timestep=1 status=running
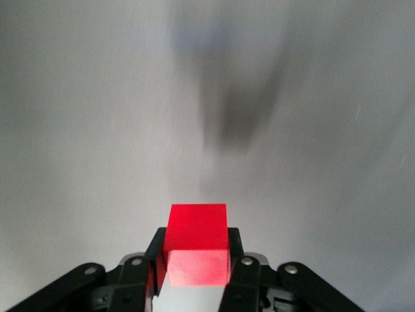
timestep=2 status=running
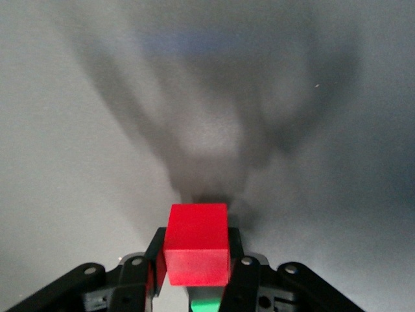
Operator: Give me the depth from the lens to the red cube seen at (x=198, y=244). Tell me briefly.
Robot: 12.8 centimeters from the camera.
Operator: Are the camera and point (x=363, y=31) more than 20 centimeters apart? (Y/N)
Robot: N
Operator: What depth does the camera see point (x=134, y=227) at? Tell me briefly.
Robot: Depth: 19.6 centimeters.
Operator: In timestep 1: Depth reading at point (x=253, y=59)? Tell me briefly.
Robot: The camera is 16.6 centimeters from point (x=253, y=59).
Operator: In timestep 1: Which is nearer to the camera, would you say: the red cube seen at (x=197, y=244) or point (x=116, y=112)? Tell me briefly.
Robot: Closer: the red cube seen at (x=197, y=244)
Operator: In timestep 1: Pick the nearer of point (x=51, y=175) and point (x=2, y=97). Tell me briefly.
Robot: Looks like point (x=2, y=97).
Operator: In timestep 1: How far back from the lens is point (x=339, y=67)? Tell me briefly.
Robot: Roughly 16.7 centimeters.
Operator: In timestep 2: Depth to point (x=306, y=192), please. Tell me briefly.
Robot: That's 16.9 centimeters.
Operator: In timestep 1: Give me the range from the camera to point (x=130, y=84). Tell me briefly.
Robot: Point (x=130, y=84) sits about 17.9 centimeters away.
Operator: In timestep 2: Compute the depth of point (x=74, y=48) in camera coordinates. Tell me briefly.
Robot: The depth is 12.3 centimeters.
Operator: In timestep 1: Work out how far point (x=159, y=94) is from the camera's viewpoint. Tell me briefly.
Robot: Estimated at 18.2 centimeters.
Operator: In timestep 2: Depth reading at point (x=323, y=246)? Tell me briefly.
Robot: That's 19.9 centimeters.
